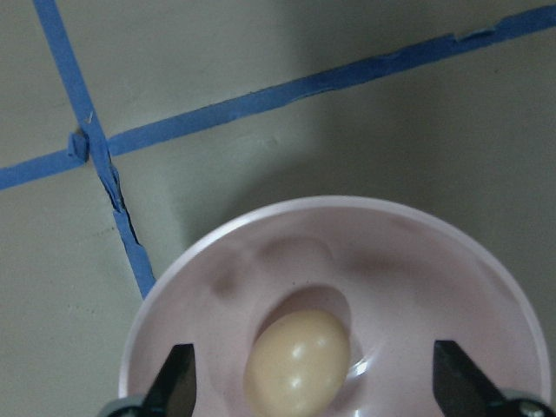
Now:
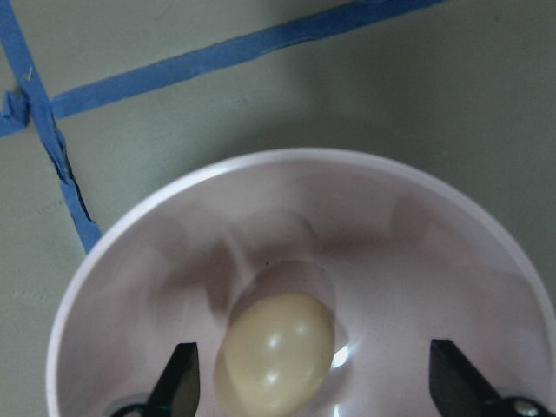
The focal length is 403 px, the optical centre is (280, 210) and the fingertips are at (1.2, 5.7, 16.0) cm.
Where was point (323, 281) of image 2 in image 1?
[342, 300]
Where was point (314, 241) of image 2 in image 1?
[335, 266]
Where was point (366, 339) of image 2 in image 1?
[381, 352]
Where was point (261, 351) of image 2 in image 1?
[284, 360]
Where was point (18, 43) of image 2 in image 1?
[81, 91]
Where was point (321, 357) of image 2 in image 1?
[339, 366]
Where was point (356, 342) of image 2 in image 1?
[372, 354]
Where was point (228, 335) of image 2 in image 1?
[256, 346]
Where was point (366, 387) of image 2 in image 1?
[381, 394]
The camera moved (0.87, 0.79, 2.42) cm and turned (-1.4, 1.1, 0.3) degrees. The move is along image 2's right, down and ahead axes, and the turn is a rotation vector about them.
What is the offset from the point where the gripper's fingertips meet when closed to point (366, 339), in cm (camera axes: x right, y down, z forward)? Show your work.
Match in image 1: (381, 352)
Lens distortion: small
Corrected for the turn = (381, 352) rotated by (1.4, -1.1, -0.3) degrees = (373, 340)
Shift in x = 373 − 366 = 7 px, too small to triangulate
Depth by eye ≈ 17.9 cm
Right of the camera = (x − centre x) × depth ÷ focal length = (366 − 280) × 17.9 ÷ 403 = 3.8 cm
Down from the camera = (y − centre y) × depth ÷ focal length = (339 − 210) × 17.9 ÷ 403 = 5.7 cm
From the fingertips = (right, down, depth) − fingertips = (3.8, 5.7, 17.9) − (1.2, 5.7, 16.0) = (2.6, 0.0, 1.9) cm
Would closing now pinch that exact spot? no
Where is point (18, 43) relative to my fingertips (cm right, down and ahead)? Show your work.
Match in image 1: (81, 91)
Lens distortion: small
Corrected for the turn = (81, 91) rotated by (1.4, -1.1, -0.3) degrees = (69, 80)
Shift in x = 69 − 18 = 51 px
Pixels from centre = 69 − 280 = -211 px
Depth = (focal length × move right − pixels from centre × move ahead) ÷ shift = (403 × 0.87 − (-211) × 2.42) ÷ 51 = (350.61 − (-510.62)) ÷ 51 = 861.23 ÷ 51 = 16.9 cm
Right of the camera = (x − centre x) × depth ÷ focal length = (18 − 280) × 16.9 ÷ 403 = -11.0 cm
Down from the camera = (y − centre y) × depth ÷ focal length = (43 − 210) × 16.9 ÷ 403 = -7.0 cm
From the fingertips = (right, down, depth) − fingertips = (-11.0, -7.0, 16.9) − (1.2, 5.7, 16.0) = (-12.2, -12.7, 0.9) cm
Would closing now pinch that exact spot? no
